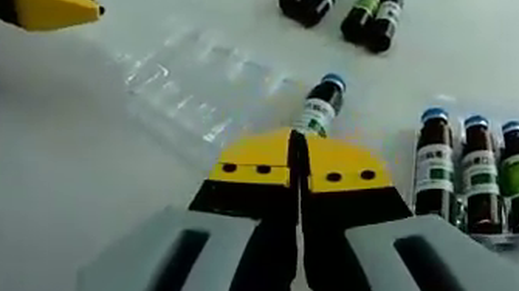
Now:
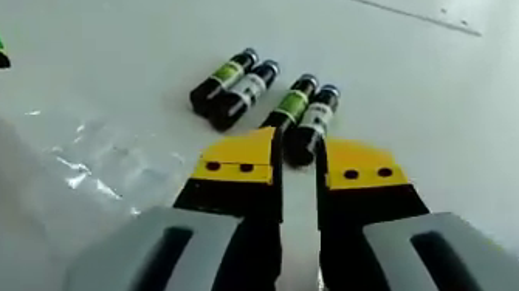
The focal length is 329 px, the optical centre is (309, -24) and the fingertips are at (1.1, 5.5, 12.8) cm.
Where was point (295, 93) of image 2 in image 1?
out of view
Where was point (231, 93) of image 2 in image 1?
out of view
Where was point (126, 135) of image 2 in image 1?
[224, 38]
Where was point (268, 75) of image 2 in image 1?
out of view
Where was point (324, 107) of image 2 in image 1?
[394, 4]
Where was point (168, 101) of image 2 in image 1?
[259, 7]
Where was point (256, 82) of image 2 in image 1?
out of view
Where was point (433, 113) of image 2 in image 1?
[480, 21]
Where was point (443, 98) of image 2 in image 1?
[488, 10]
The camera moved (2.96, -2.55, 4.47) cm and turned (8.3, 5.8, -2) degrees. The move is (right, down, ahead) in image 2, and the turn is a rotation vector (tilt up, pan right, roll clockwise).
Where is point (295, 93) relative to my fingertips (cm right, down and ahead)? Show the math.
Same point in image 1: out of view, so can't triangulate
Estimated depth ≈ 21.1 cm
Right of the camera ≈ -1.0 cm
Down from the camera ≈ 7.8 cm
From the fingertips = (right, down, depth) − fingertips = (-1.0, 7.8, 21.1) − (1.1, 5.5, 12.8) = (-2.1, 2.3, 8.3) cm
Would closing now pinch that exact spot? no
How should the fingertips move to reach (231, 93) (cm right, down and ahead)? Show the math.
Same point in image 1: out of view, so can't triangulate
Estimated depth ≈ 19.9 cm
Right of the camera ≈ -5.1 cm
Down from the camera ≈ 7.6 cm
From the fingertips = (right, down, depth) − fingertips = (-5.1, 7.6, 19.9) − (1.1, 5.5, 12.8) = (-6.2, 2.1, 7.1) cm
Would closing now pinch that exact spot? no
